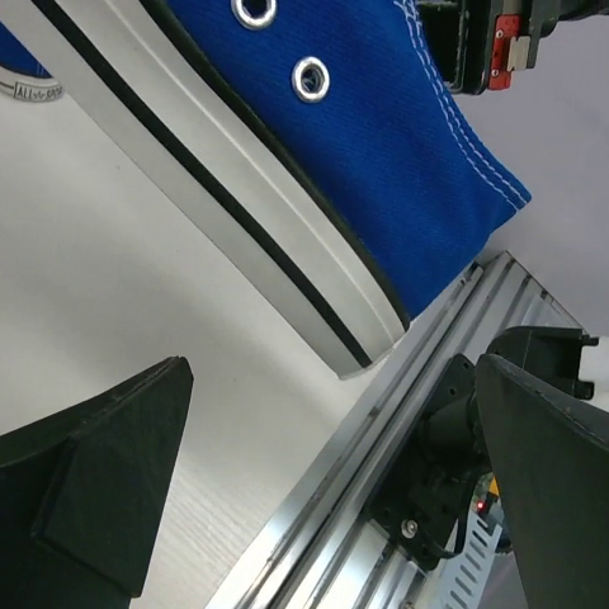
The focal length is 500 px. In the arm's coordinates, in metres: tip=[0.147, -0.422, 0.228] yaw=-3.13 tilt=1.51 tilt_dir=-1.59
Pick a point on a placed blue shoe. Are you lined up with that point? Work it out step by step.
Placed blue shoe: at (6, 64)
Spot straight below the gripper: (161, 513)
Error right in the image: about -0.186 m
Error up in the image: about 0.288 m
Image right, in the arm's axes = (cos(yaw), sin(yaw)) = (cos(-3.13), sin(-3.13)) = (-1.000, -0.012)
Image up, in the arm's axes = (-sin(yaw), cos(yaw)) = (0.012, -1.000)
Move = error right * image right + error up * image up = -0.186 * (-1.000, -0.012) + 0.288 * (0.012, -1.000) = (0.189, -0.286) m
Goal = tip + move = (0.147, -0.422) + (0.189, -0.286) = (0.336, -0.708) m
Distance to move = sqrt(0.189^2 + (-0.286)^2) = 0.343 m
Lined up (within 0.02 m)? 0.343 >= 0.02, so no
